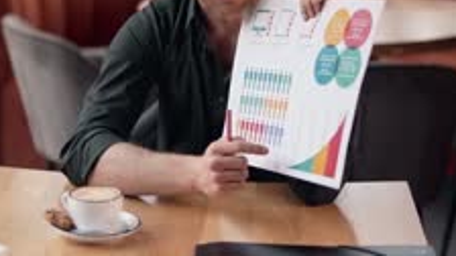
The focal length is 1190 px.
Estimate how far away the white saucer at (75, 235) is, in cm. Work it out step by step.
Opposite edges: (62, 235), (140, 221)
Actual size ≈ 12.2 cm
Size in pixels = √((140 - 62)² + (235 - 221)²) = 79 px
Depth = focal length · actual size / size in pixels = 1190 · 12.2 / 79 = 183.8 cm
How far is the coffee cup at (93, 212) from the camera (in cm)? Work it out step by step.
Opposite edges: (63, 207), (122, 207)
Actual size ≈ 9.1 cm
Size in pixels = 122 - 63 = 59 px
Depth = focal length · actual size / size in pixels = 1190 · 9.1 / 59 = 183.5 cm
